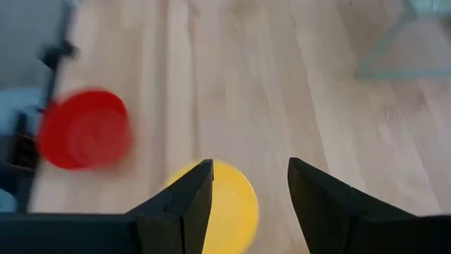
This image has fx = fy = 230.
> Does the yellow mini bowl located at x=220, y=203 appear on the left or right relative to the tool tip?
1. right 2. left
2.
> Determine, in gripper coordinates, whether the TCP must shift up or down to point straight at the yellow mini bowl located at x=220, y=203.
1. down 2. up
1.
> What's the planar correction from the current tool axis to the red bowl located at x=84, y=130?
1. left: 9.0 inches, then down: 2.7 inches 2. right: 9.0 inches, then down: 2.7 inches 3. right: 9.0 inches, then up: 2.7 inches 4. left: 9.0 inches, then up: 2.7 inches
1.
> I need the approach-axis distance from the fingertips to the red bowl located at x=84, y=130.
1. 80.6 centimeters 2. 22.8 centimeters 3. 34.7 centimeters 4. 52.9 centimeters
2.
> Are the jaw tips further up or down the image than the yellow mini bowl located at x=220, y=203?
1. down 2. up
2.
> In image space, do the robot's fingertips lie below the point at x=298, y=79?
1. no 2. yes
2.
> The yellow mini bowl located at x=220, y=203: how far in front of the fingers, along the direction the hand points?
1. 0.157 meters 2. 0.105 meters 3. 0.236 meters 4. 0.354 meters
1.
